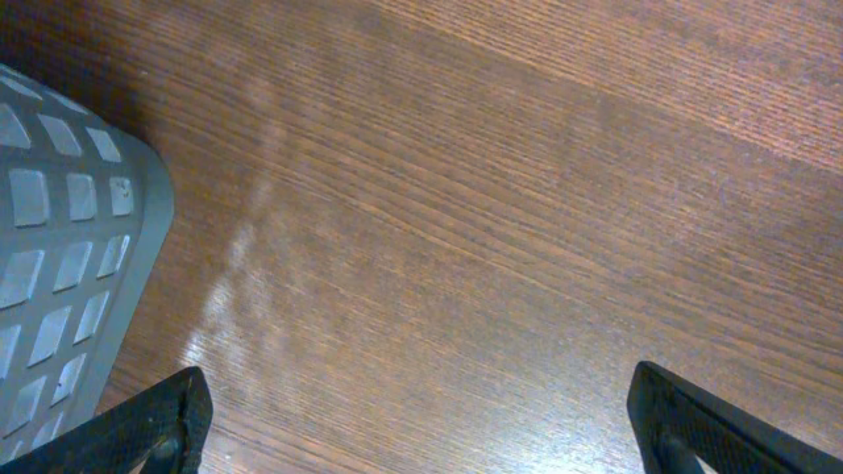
1. how far ahead along the gripper direction is the grey basket at (86, 190)
[m] Leave out the unit.
0.097
2. lateral/vertical alignment correction for the grey basket at (86, 190)
[m]
left 0.140, up 0.012
